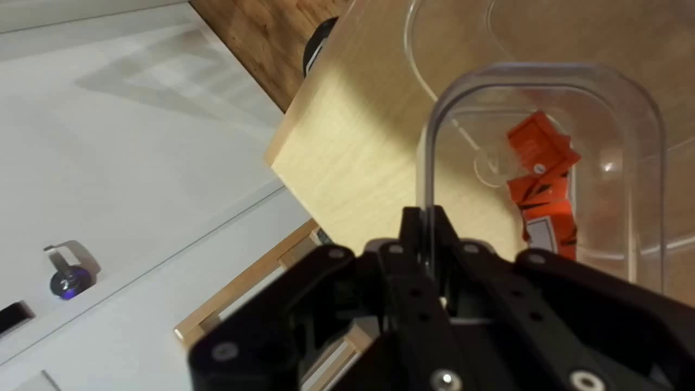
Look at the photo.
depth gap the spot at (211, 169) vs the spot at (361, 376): 1.30 meters
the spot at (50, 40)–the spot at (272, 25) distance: 0.75 meters
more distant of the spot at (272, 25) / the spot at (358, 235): the spot at (272, 25)
